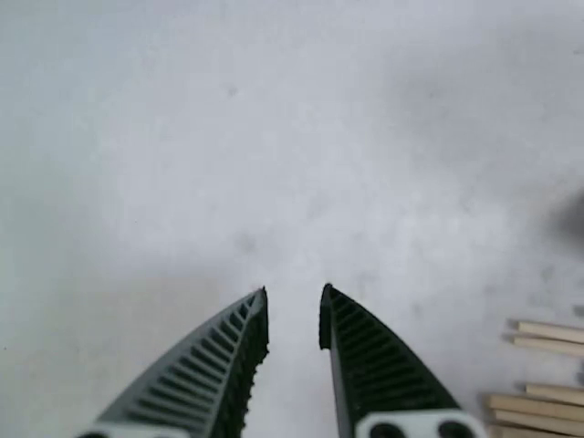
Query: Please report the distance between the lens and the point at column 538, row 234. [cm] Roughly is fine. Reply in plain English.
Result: The depth of the point at column 538, row 234 is 20 centimeters.
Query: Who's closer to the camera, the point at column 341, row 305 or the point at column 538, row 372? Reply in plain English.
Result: Between the point at column 538, row 372 and the point at column 341, row 305, the nearer to the camera turns out to be the point at column 341, row 305.
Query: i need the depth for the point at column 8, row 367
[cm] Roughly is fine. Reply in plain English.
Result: The distance between the lens and the point at column 8, row 367 is 19 centimeters.
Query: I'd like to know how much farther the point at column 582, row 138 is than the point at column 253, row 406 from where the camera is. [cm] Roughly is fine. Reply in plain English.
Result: The depth gap between the point at column 253, row 406 and the farther point at column 582, row 138 is 3 centimeters.
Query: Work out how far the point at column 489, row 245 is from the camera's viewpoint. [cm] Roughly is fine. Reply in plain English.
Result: The camera depth at the point at column 489, row 245 is 20 centimeters.
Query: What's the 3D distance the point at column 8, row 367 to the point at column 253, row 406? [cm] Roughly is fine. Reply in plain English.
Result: The distance from the point at column 8, row 367 to the point at column 253, row 406 is 12 centimeters.
